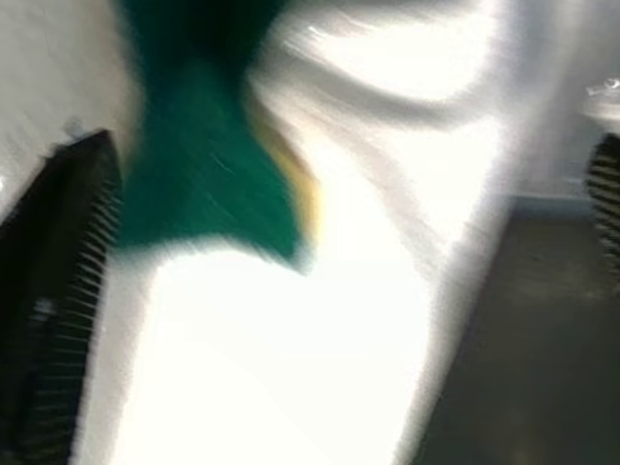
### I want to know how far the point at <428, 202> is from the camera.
Along the camera's viewing axis, the point at <428, 202> is 19.8 centimetres out.

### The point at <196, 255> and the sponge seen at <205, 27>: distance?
The sponge seen at <205, 27> lies at a distance from the point at <196, 255> of about 5.3 centimetres.

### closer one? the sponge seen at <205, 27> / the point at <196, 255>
Out of the sponge seen at <205, 27> and the point at <196, 255>, closest to the camera is the sponge seen at <205, 27>.

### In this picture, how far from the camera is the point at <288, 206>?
The estimated depth of the point at <288, 206> from the camera is 18.6 centimetres.

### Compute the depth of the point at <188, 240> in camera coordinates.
The depth of the point at <188, 240> is 18.4 centimetres.

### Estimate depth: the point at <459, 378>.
Along the camera's viewing axis, the point at <459, 378> is 37.5 centimetres out.

